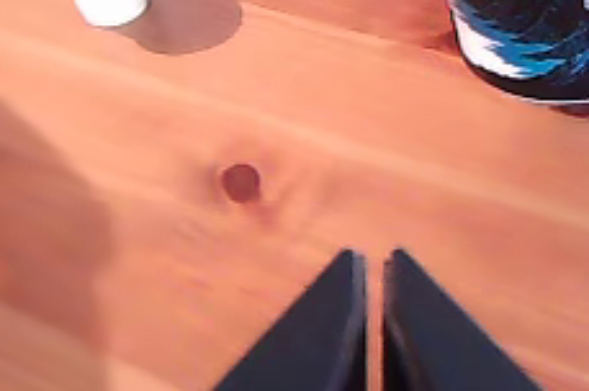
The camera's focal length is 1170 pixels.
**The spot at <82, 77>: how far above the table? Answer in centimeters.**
0.0 cm

